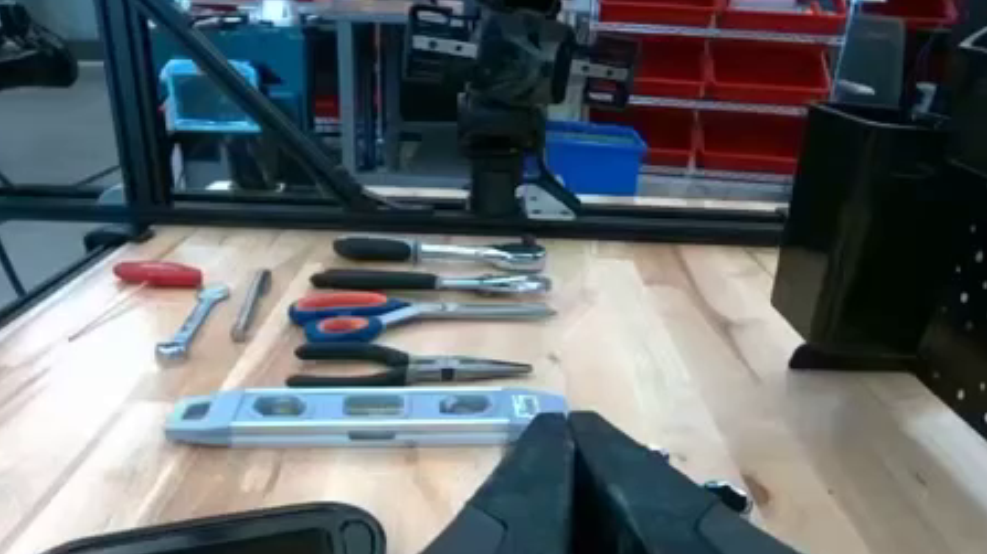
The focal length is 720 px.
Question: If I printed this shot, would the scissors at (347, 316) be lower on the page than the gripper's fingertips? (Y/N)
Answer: N.

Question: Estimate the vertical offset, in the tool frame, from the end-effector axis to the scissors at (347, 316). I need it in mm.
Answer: Down 130 millimetres.

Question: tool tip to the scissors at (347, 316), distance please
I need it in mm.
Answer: 439 millimetres.

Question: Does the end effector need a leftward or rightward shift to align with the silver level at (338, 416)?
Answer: Left.

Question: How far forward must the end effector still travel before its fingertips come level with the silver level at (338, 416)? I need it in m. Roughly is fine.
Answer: 0.26 metres.

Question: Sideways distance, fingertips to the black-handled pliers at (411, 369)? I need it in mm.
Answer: Left 66 millimetres.

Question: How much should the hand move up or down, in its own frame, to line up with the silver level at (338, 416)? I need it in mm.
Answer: Down 136 millimetres.

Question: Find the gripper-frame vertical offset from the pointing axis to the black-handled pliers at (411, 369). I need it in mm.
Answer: Down 138 millimetres.

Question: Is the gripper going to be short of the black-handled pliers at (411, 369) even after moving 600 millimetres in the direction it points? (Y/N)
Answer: N.

